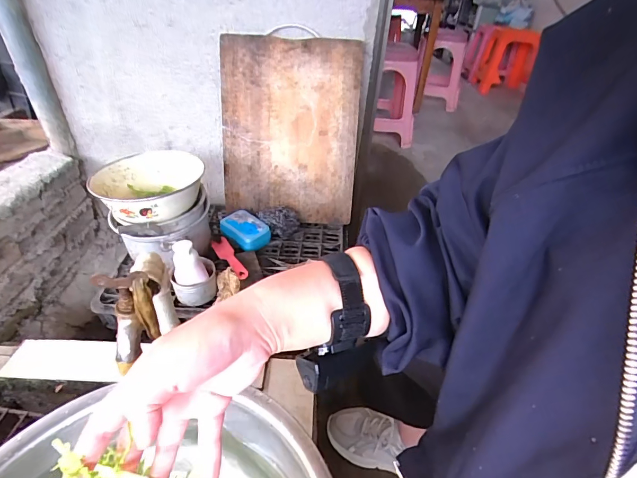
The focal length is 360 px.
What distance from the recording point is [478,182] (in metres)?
0.251

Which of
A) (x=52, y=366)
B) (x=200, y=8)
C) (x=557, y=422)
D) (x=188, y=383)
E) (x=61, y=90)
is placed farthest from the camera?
(x=61, y=90)

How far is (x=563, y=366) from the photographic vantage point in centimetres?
18.5

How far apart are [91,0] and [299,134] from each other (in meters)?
0.480

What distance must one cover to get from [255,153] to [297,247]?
0.783 ft

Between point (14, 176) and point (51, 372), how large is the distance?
0.499 metres

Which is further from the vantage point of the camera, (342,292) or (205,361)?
(342,292)

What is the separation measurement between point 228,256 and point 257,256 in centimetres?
6.4

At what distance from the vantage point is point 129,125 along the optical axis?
0.921 m

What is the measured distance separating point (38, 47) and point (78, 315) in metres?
0.606

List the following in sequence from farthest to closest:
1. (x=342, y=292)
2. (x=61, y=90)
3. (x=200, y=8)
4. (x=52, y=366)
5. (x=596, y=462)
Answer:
(x=61, y=90) > (x=200, y=8) > (x=52, y=366) > (x=342, y=292) > (x=596, y=462)

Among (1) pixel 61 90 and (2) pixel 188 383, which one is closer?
(2) pixel 188 383

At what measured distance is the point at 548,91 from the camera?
20.1cm

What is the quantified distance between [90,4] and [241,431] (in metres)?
0.832

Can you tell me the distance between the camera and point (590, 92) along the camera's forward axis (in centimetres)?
17.8

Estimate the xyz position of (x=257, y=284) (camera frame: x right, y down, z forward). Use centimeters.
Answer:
(-4.6, 3.5, 27.7)

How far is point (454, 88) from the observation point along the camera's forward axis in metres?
2.434

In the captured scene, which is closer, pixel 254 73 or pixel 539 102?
pixel 539 102

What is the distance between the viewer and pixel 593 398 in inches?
6.72

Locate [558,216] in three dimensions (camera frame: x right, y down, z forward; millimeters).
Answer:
(124, -12, 188)

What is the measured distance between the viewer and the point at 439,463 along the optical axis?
295mm

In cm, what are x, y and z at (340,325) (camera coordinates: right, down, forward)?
(1.7, 6.8, 28.6)

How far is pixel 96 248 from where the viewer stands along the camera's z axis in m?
1.035
